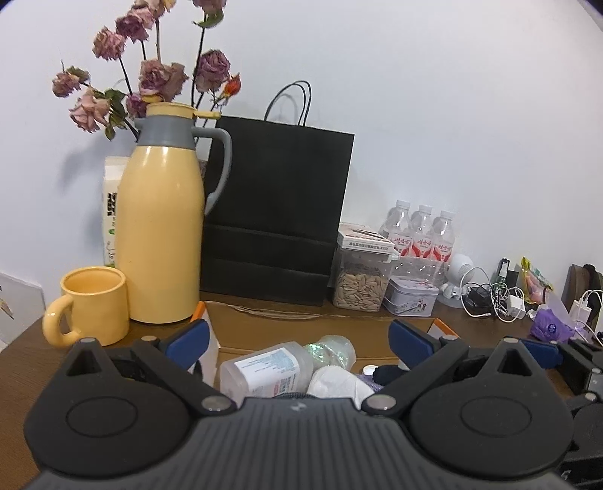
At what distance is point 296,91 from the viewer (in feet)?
1.745

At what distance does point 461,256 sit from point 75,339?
78.3cm

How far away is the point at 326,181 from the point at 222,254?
22.5 centimetres

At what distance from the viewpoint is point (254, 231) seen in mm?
494

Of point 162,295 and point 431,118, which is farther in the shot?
point 431,118

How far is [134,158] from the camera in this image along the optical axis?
0.318 m

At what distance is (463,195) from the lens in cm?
62.5

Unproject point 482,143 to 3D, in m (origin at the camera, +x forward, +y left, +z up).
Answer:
(0.593, -0.483, 0.286)

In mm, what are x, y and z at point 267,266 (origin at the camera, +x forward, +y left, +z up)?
(506, 58, -26)

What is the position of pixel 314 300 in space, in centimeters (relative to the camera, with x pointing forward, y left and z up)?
(52.5, -2.7, -9.3)

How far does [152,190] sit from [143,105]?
15.0 cm

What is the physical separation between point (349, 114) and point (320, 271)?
0.344 meters

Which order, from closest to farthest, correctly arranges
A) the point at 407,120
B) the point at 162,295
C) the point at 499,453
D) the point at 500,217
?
the point at 499,453 < the point at 162,295 < the point at 407,120 < the point at 500,217

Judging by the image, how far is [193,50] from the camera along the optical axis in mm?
478

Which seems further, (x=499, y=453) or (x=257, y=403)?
(x=257, y=403)

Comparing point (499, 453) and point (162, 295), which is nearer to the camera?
point (499, 453)

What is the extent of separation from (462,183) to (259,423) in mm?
737

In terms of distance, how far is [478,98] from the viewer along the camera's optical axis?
0.558m

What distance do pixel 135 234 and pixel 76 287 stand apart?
0.117m

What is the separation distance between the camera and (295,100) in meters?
0.537

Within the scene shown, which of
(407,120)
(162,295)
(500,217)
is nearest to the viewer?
(162,295)

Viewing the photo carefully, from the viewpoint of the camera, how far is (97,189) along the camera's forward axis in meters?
0.537

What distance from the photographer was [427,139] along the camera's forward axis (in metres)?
0.582
